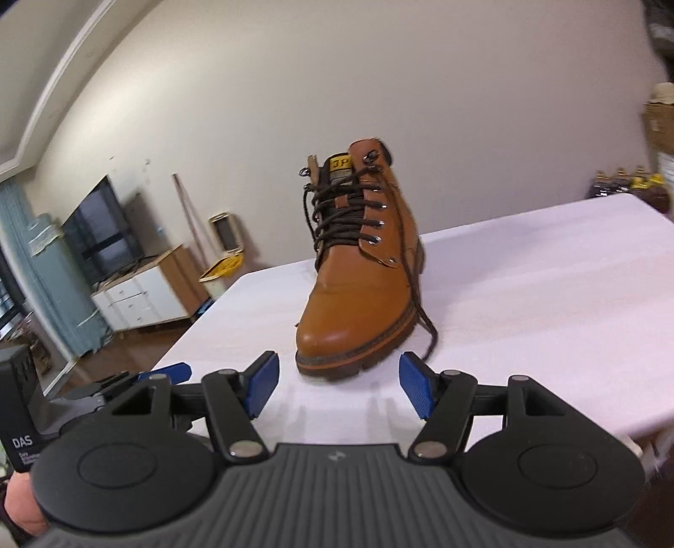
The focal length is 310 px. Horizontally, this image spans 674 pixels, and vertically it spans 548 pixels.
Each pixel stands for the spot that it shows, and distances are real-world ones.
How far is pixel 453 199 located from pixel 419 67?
0.801 metres

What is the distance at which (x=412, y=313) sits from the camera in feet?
0.974

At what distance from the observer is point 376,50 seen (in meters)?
1.346

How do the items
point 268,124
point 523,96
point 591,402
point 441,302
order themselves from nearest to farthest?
point 591,402 < point 441,302 < point 523,96 < point 268,124

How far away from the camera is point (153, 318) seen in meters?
2.434

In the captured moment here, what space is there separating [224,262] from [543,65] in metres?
2.497

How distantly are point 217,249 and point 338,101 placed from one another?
1.386m

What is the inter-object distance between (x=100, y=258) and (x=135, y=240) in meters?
0.699

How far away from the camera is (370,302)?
0.915ft

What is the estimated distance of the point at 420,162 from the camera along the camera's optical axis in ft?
5.390

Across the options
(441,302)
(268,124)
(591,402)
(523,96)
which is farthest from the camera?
(268,124)

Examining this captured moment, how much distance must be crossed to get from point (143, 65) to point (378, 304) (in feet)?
8.410

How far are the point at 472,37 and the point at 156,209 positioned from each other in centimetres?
252.8

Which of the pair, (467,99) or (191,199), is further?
(191,199)

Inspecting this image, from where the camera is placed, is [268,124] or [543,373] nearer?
[543,373]

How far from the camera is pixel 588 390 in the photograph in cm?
16.1

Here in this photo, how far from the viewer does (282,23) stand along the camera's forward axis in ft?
4.325

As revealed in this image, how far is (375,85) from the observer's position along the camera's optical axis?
145.6 centimetres

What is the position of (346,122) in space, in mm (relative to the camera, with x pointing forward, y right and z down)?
(1605, 35, -944)

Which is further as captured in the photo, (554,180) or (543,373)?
(554,180)

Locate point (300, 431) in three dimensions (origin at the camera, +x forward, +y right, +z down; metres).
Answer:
(0.236, -0.032, 0.116)

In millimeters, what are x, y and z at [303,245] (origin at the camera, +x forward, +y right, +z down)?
(2091, -245, -291)

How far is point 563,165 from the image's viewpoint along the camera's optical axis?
141.1 cm
